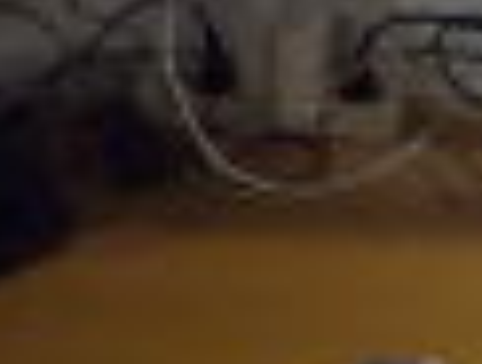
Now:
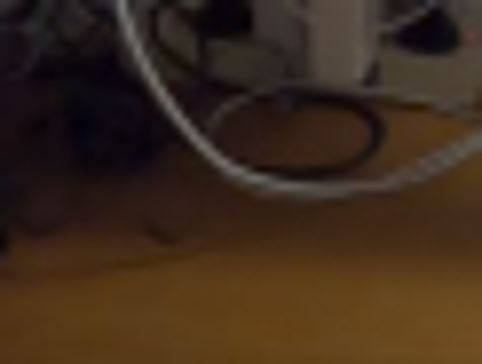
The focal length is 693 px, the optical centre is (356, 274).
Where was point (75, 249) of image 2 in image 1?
[123, 234]
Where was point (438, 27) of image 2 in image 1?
[368, 83]
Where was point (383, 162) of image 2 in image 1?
[333, 174]
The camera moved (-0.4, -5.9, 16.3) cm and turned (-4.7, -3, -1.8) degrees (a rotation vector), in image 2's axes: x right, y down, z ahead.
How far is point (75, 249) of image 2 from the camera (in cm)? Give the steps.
Same point in image 1: (123, 234)
Lens distortion: too large to triangulate
Depth by eye ≈ 31.1 cm
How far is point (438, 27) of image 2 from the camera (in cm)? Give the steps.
Same point in image 1: (368, 83)
Lens distortion: too large to triangulate
Depth by eye ≈ 39.4 cm
